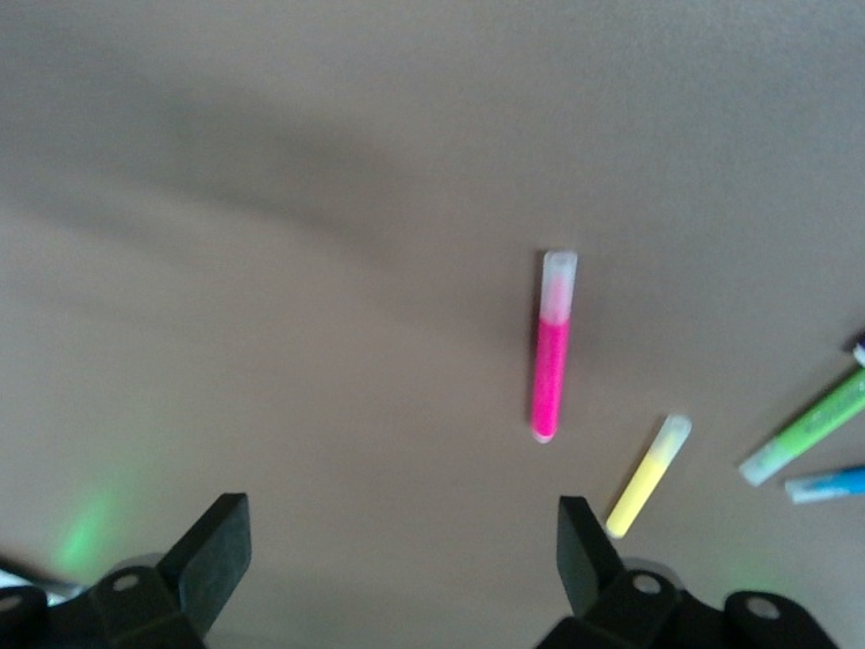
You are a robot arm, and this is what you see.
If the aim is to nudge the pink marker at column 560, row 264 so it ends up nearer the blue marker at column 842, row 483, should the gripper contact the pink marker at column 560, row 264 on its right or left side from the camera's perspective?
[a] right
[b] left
b
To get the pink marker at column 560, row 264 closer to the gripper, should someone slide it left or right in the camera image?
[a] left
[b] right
a
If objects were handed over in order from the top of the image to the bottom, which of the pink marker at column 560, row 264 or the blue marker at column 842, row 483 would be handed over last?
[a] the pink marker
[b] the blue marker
b
